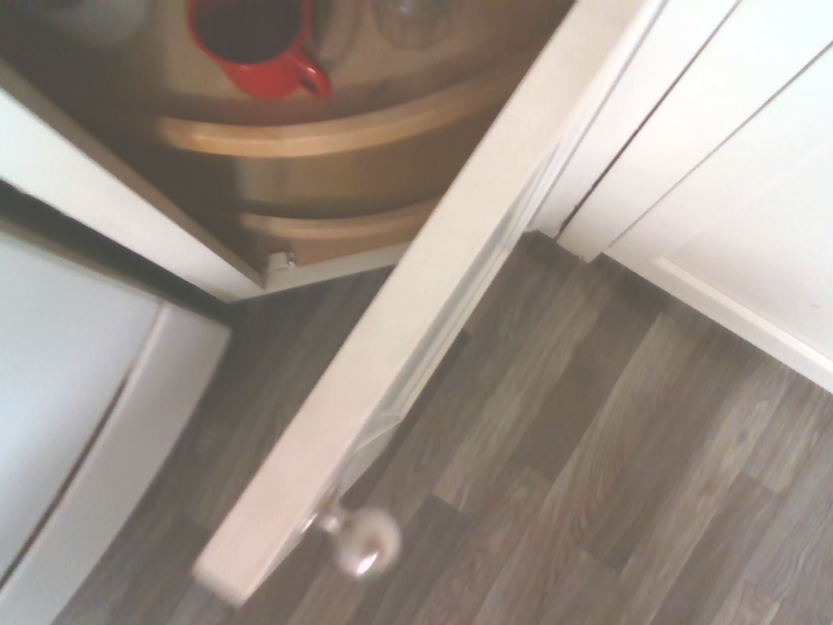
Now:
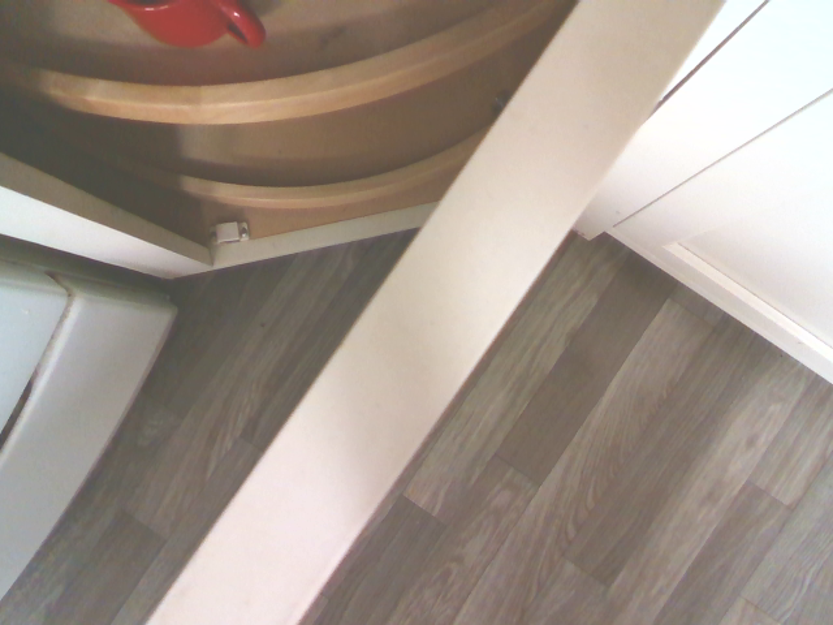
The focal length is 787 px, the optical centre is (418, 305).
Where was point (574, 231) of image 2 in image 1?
[575, 255]
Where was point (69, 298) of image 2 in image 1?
[159, 306]
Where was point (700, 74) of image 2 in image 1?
[666, 106]
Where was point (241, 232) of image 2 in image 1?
[289, 260]
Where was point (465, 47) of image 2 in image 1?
[483, 91]
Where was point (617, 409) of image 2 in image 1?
[620, 411]
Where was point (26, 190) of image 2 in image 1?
[154, 205]
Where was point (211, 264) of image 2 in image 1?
[264, 289]
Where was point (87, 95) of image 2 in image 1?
[195, 134]
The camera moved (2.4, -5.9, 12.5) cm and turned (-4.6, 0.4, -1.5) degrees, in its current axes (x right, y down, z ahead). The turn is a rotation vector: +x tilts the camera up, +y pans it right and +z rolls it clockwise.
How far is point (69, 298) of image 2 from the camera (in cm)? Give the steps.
In image 1: (159, 306)
Lens distortion: small
With the camera's turn undone = (159, 306) rotated by (4.6, -0.4, 1.5) degrees = (153, 236)
Parallax in x = 153 - 69 = 84 px
Pixels from centre = 153 - 418 = -265 px
Depth = (focal length × move right - pixels from centre × move ahead) / parallax = (787 × 2.4 - (-265) × 12.5) / 84 = (1888.8 - (-3312.5)) / 84 = 5201.3 / 84 = 61.9 cm
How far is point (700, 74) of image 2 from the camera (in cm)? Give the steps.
In image 1: (666, 106)
Lens distortion: small
With the camera's turn undone = (666, 106) rotated by (4.6, -0.4, 1.5) degrees = (672, 44)
Parallax in y = 44 - 74 = -30 px
Pixels from centre = 44 - 305 = -261 px
Depth = (focal length × move down - pixels from centre × move ahead) / parallax = (787 × (-5.9) - (-261) × 12.5) / (-30) = (-4643.3 - (-3262.5)) / (-30) = -1380.8 / (-30) = 46.0 cm
